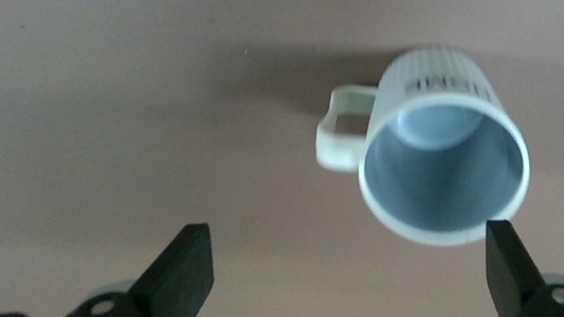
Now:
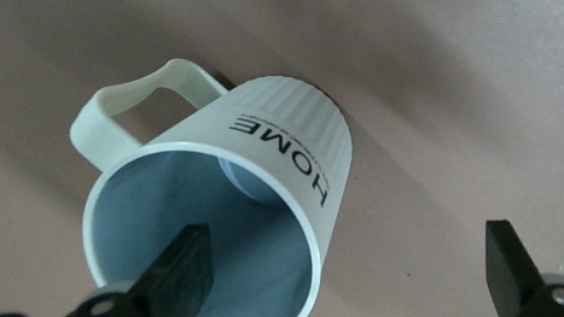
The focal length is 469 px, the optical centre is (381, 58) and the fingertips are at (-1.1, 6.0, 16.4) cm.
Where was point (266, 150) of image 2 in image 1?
[435, 88]
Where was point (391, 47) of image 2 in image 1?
out of view
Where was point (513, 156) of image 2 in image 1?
out of view
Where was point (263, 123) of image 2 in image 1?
[420, 77]
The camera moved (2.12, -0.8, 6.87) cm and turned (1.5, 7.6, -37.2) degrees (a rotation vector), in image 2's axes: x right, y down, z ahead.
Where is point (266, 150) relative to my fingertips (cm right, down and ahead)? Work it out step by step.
In image 1: (435, 88)
Lens distortion: small
Without the rotation = (435, 88) rotated by (-1.5, -7.6, 37.2) degrees = (344, 106)
Shift in x = 344 - 266 = 78 px
Pixels from centre = 344 - 381 = -37 px
Depth = (focal length * move right - pixels from centre * move ahead) / shift = (469 * 2.12 - (-37) * 6.87) / 78 = (994.28 - (-254.19)) / 78 = 1248.47 / 78 = 16.0 cm
Right of the camera = (x - centre x) * depth / focal length = (266 - 381) * 16.0 / 469 = -3.9 cm
Down from the camera = (y - centre y) * depth / focal length = (150 - 58) * 16.0 / 469 = 3.1 cm
Offset = (right, down, depth) - fingertips = (-3.9, 3.1, 16.0) - (-1.1, 6.0, 16.4) = (-2.8, -2.9, -0.4) cm
Is that point where the fingertips would close? no
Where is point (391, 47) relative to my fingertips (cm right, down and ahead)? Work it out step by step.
In image 1: out of view, so can't triangulate
Depth by eye: about 22.5 cm
Right of the camera = (x - centre x) * depth / focal length = (391 - 381) * 22.5 / 469 = 0.5 cm
Down from the camera = (y - centre y) * depth / focal length = (47 - 58) * 22.5 / 469 = -0.5 cm
Offset = (right, down, depth) - fingertips = (0.5, -0.5, 22.5) - (-1.1, 6.0, 16.4) = (1.6, -6.5, 6.1) cm
Is that point where the fingertips would close? no
